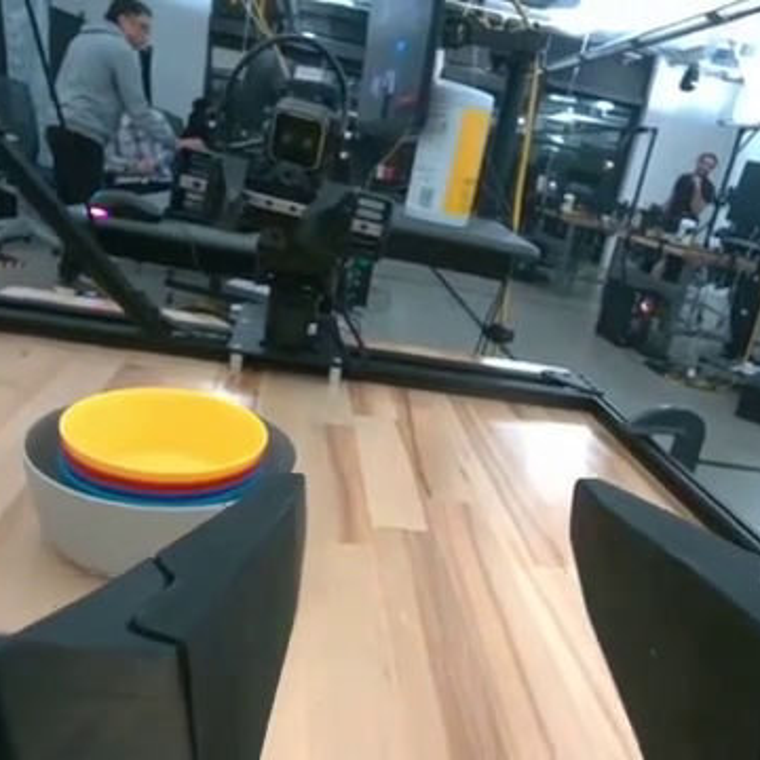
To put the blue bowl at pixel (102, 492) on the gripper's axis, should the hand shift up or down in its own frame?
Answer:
down
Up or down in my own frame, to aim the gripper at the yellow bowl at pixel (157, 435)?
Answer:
down
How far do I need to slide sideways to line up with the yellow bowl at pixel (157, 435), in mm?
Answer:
157 mm left
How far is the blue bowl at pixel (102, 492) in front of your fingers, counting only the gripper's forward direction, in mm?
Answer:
214 mm
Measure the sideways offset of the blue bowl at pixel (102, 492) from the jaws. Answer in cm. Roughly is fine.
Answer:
16 cm left
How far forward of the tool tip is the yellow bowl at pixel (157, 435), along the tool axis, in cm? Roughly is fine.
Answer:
29 cm
